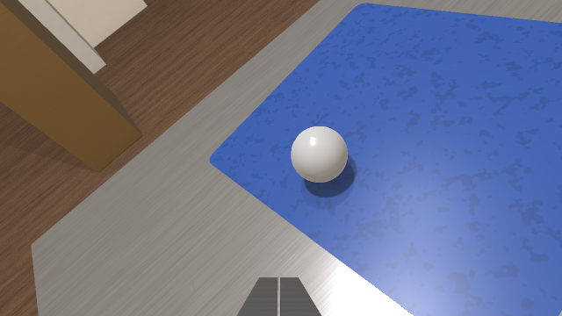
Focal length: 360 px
distance from the ball @ <319, 154> to the surface at <421, 276> is roughly 10 centimeters
The depth of the ball @ <319, 154> is 25 centimeters.
The camera is separated from the surface at <486, 120> by 26 centimeters.
Measured from the camera, the farther of the surface at <271, 182> and the surface at <205, 89> is the surface at <205, 89>.
A string stretched from the surface at <486, 120> to the surface at <443, 119> would measure 3 centimeters.
Seen from the camera, the surface at <179, 30> lies at a depth of 220 centimeters.
The surface at <421, 276> has a depth from the camera of 21 centimeters.
The depth of the surface at <443, 119> is 27 centimeters.
